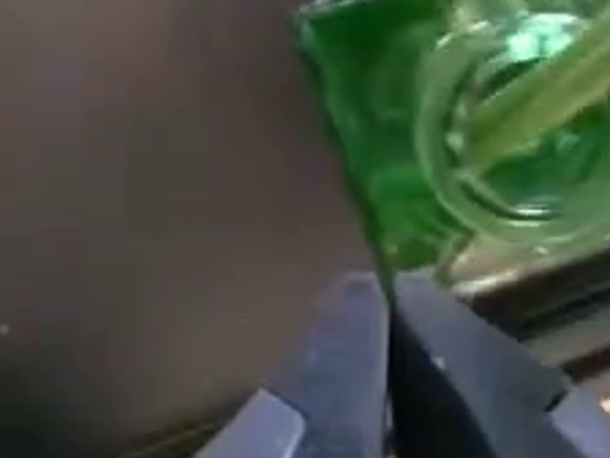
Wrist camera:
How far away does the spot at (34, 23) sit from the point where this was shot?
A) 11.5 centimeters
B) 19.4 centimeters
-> B
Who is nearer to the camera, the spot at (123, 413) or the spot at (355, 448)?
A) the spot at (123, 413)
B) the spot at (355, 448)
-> B
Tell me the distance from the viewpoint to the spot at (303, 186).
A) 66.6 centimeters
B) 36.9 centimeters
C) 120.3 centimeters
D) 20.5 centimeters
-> D
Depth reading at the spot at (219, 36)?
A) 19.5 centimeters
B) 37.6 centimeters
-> A
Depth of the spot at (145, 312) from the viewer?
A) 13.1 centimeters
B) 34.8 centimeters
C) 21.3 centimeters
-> C
